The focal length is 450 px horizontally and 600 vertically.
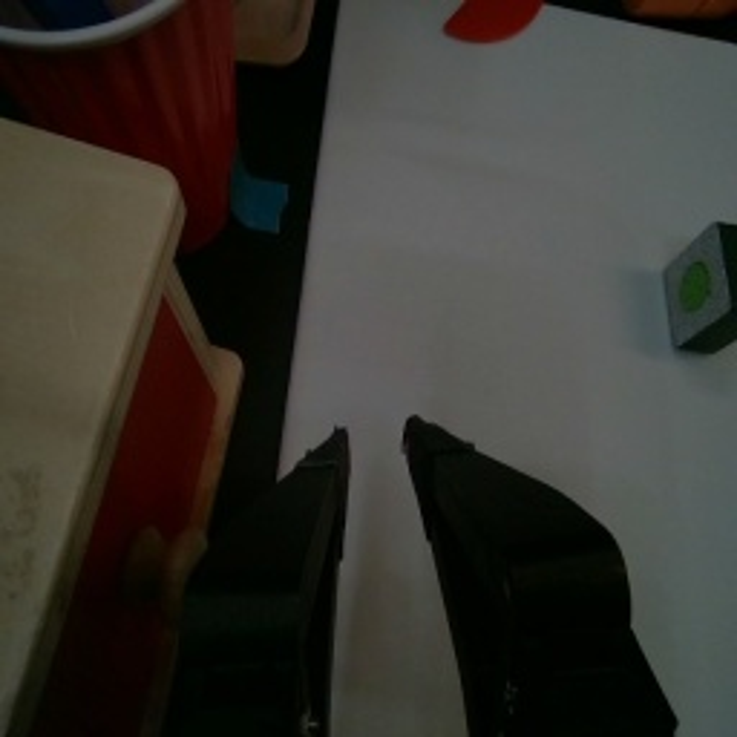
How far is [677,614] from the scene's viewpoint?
0.187 metres

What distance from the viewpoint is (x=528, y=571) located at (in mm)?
71

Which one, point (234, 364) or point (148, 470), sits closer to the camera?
point (148, 470)

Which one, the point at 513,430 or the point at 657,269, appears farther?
the point at 657,269

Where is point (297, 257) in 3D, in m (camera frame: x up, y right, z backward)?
(0.044, -0.035, -0.218)

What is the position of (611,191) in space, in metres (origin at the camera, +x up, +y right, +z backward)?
(0.076, 0.133, -0.242)

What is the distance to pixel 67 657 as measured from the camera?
0.103 metres

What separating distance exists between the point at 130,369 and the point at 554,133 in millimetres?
240

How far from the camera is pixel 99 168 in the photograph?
0.109 meters

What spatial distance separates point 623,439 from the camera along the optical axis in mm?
206

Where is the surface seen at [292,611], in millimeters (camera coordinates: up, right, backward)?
(-28, -12, -70)

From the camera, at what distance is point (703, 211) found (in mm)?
244

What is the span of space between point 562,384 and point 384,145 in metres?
0.130

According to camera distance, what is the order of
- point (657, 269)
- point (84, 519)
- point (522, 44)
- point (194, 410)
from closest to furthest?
point (84, 519), point (194, 410), point (657, 269), point (522, 44)

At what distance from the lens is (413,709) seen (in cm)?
17.0

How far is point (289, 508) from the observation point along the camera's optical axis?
9.3 centimetres

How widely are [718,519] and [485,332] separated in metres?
0.122

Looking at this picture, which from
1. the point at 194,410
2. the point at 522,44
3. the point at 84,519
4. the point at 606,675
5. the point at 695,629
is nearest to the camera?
the point at 606,675

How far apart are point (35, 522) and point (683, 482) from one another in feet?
0.792

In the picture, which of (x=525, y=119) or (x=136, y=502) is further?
(x=525, y=119)

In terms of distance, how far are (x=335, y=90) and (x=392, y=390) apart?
0.437 ft

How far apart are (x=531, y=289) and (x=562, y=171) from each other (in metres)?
0.061

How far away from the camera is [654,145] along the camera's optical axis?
9.96 inches
